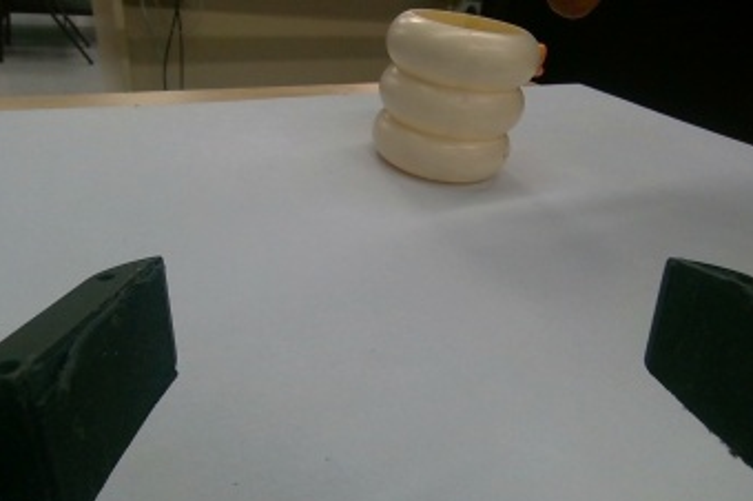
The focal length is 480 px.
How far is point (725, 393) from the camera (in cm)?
7.8
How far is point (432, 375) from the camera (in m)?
0.196
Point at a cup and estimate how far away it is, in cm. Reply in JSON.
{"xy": [459, 94], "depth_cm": 30.8}
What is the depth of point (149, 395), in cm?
8.4
